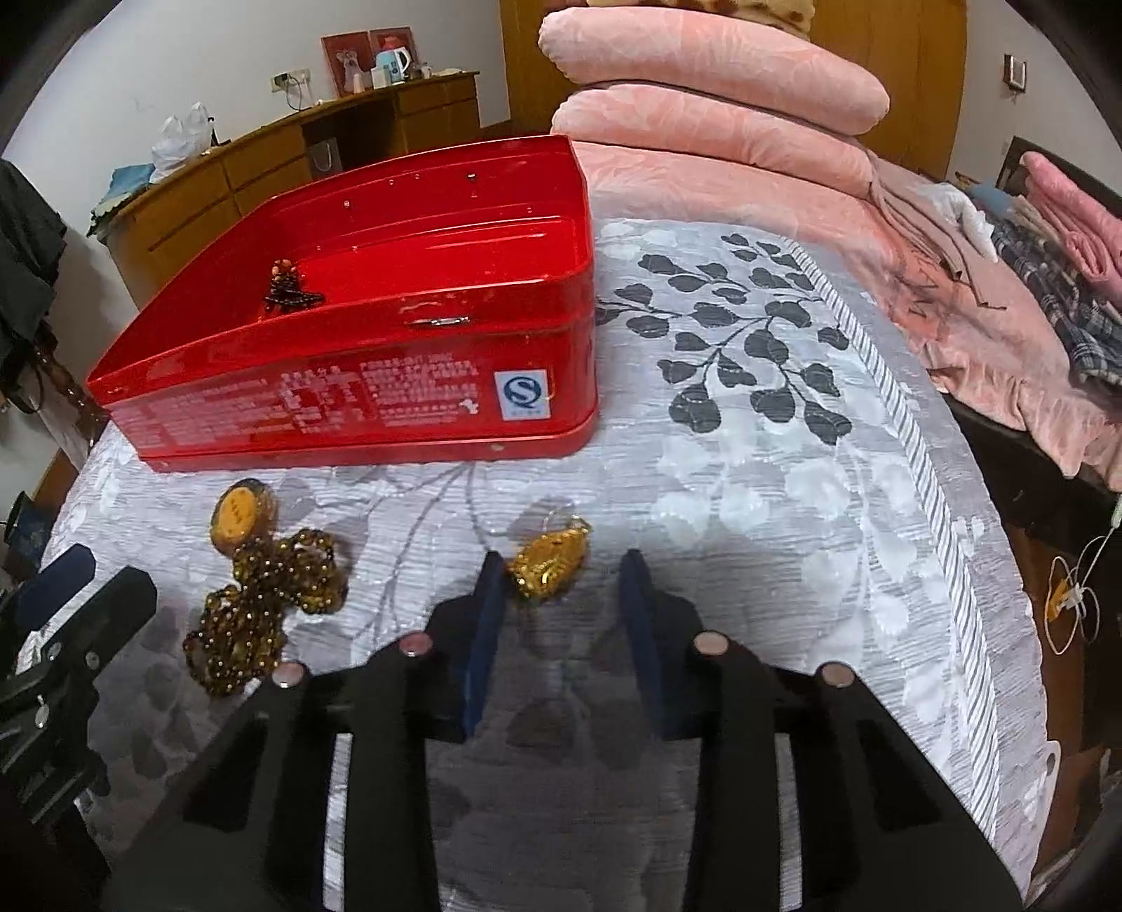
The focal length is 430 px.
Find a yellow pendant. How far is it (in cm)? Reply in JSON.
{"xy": [547, 565], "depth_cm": 11.9}
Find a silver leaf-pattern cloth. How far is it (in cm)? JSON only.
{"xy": [792, 479], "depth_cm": 13.9}
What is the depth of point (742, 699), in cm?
5.9
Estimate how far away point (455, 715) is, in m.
0.06
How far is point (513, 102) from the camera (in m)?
2.75
